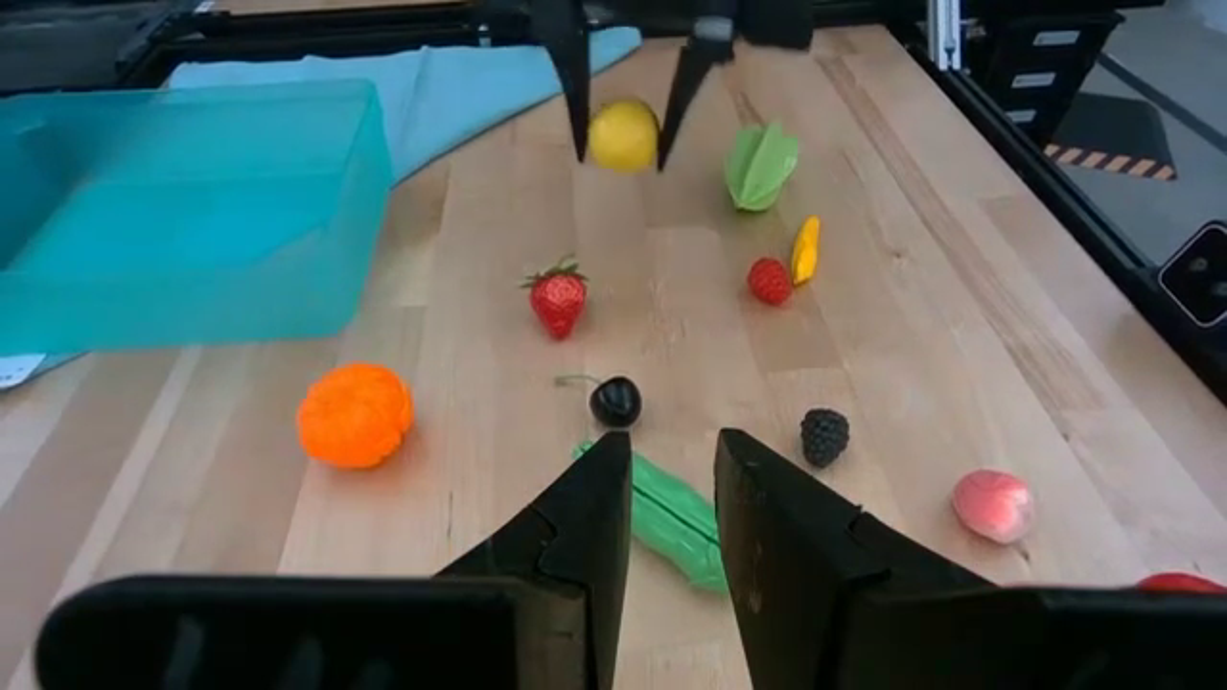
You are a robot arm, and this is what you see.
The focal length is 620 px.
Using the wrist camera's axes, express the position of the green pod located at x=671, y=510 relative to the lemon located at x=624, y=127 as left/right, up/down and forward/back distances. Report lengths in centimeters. Right by 1.9 cm, down by 19.4 cm and back by 10.6 cm.
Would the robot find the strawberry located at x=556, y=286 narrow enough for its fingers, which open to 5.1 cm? Yes.
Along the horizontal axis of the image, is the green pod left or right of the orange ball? Right.
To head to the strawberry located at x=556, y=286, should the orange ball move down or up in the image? Up.
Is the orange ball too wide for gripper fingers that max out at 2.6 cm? Yes.
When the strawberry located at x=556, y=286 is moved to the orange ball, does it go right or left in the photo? Left.
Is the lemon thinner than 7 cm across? Yes.
